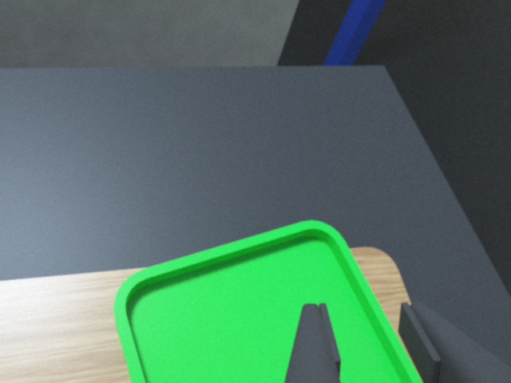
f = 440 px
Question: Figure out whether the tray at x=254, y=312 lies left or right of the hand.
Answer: left

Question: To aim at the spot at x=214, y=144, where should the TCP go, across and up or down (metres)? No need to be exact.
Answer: left 0.07, then up 0.02

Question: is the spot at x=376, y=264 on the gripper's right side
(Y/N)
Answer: Y.

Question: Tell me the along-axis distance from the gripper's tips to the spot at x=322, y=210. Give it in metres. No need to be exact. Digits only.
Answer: 0.15

